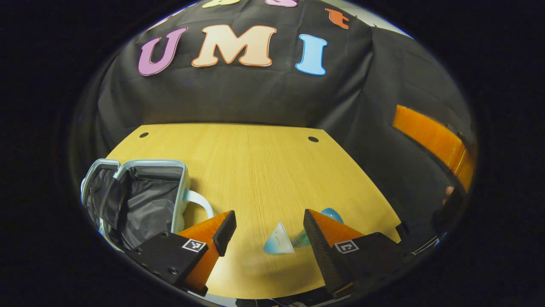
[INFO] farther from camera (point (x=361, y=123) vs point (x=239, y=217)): point (x=361, y=123)
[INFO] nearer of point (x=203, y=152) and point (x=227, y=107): point (x=203, y=152)
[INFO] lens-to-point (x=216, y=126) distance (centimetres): 59
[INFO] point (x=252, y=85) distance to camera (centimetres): 52
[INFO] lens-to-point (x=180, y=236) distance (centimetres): 6
